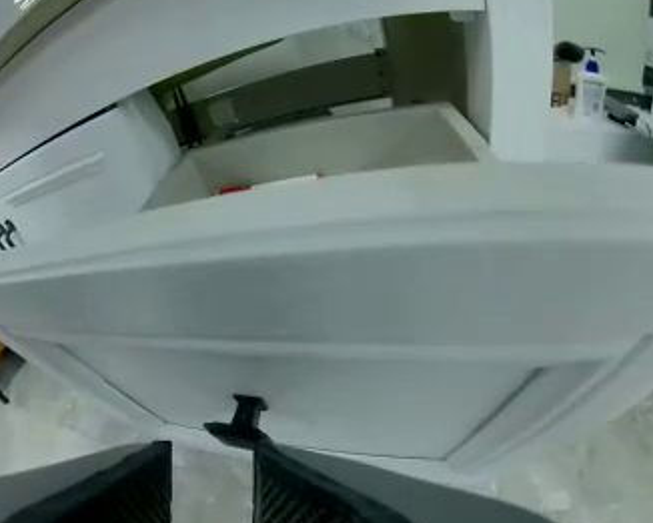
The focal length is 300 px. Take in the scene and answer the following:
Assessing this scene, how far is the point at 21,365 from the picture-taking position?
0.738 metres

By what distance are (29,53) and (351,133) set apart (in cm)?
30.5

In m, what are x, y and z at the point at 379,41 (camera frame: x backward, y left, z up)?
(-0.554, -0.126, 0.420)

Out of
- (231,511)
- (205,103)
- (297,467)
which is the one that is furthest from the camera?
(205,103)

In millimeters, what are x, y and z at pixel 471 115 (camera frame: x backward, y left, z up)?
(-251, -125, 120)

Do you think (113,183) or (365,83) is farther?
(365,83)

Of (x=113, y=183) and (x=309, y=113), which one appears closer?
(x=113, y=183)

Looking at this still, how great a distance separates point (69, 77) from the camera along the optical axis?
184 millimetres

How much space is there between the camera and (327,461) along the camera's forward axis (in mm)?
78

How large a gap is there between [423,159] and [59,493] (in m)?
0.314

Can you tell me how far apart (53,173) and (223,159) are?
19.9 centimetres

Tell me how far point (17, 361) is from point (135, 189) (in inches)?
48.66

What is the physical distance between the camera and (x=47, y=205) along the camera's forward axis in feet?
0.880

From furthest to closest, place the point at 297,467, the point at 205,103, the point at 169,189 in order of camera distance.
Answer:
1. the point at 205,103
2. the point at 169,189
3. the point at 297,467

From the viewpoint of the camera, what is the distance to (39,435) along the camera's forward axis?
0.534 m

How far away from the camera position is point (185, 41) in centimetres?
18.5

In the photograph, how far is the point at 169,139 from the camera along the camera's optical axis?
27.3 cm

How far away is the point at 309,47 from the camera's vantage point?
0.566m

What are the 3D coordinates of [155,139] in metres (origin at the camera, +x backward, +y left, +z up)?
(-0.253, 0.156, 0.125)

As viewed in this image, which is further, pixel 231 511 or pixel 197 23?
pixel 231 511

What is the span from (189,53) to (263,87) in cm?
44.9

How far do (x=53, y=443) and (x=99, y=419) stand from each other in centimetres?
18.2

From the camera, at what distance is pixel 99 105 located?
0.206 m
